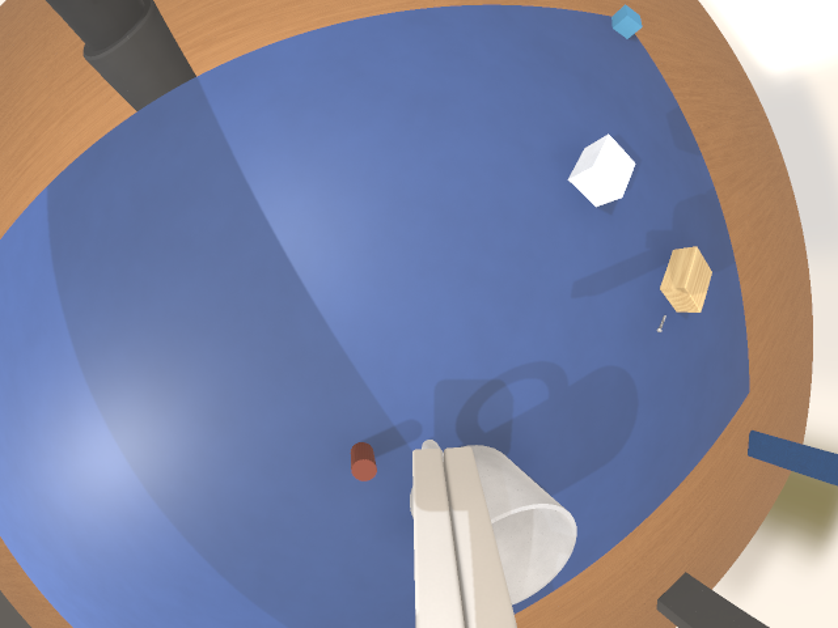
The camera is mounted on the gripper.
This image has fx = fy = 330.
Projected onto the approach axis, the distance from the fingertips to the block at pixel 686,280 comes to 13.3cm.
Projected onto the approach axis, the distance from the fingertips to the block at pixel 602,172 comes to 13.2cm.
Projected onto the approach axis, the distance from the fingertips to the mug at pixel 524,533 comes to 5.0cm.
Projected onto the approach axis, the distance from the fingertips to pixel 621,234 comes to 16.4cm.
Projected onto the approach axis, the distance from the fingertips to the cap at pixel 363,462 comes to 5.8cm.
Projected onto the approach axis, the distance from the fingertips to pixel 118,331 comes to 7.0cm.
